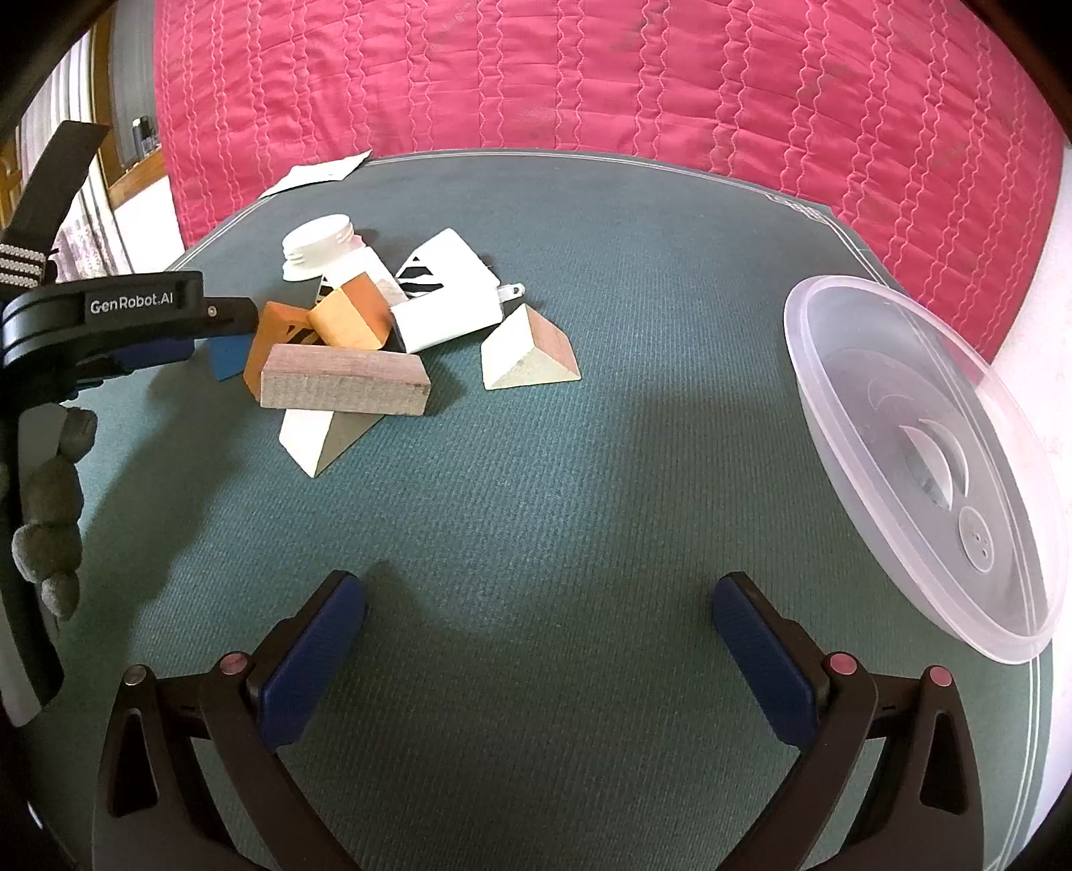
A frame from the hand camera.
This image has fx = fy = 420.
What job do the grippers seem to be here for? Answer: Probably putting blocks into a container
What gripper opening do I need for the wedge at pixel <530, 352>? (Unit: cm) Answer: 3.6
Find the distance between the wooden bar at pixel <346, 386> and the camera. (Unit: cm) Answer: 12.7
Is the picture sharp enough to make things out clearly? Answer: Yes, mostly sharp
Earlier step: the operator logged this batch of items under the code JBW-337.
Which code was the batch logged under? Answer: The batch was logged under JBW-337.
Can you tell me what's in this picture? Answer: A pile of small blocks and white items sits on a dark green surface beside a clear plastic container, with gripper jaws in front and another gripper held by a gloved hand on the left.
